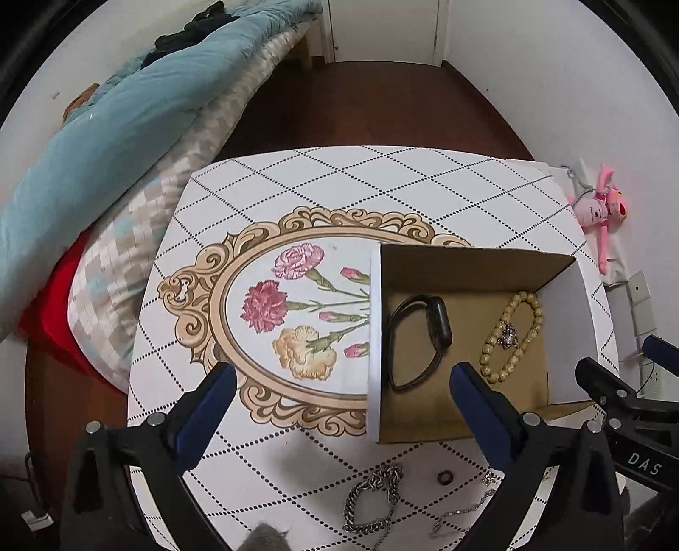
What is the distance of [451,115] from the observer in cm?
108.1

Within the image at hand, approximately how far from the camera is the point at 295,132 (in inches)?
40.73

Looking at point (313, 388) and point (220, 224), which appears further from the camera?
point (220, 224)

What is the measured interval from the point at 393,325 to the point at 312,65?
7.083 ft

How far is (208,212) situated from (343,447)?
0.948 ft

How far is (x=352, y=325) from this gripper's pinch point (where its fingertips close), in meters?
0.085

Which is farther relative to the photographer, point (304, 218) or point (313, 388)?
point (304, 218)

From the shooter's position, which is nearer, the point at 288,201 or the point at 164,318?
the point at 164,318

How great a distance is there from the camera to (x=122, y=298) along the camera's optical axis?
247mm

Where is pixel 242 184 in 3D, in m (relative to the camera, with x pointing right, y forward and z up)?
(-0.125, 0.293, 0.131)

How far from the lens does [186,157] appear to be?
0.343 m

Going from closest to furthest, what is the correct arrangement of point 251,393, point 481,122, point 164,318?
point 251,393 → point 164,318 → point 481,122

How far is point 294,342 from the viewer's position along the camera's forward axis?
0.694ft

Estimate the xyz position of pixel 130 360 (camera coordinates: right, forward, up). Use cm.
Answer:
(-26.3, 23.7, -9.1)

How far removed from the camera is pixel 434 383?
0.189 metres

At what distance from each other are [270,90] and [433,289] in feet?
5.761

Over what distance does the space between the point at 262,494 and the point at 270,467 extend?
29 mm

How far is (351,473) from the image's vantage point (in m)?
0.165

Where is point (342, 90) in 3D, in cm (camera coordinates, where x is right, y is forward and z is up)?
(0.6, 121.7, 116.8)

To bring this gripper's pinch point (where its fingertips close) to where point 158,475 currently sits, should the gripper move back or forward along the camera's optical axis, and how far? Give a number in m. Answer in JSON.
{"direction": "back", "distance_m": 0.090}

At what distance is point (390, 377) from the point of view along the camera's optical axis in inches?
7.50

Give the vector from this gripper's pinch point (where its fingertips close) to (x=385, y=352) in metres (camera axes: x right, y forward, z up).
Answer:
(0.035, 0.066, -0.016)

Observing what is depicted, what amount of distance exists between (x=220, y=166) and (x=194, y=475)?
1.242ft

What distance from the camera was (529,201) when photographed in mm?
262

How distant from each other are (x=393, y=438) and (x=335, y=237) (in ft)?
0.610

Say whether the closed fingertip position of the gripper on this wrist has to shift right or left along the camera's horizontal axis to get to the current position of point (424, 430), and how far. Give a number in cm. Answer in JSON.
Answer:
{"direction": "right", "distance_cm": 5.8}

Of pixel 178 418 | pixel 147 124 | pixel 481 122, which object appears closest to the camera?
pixel 178 418
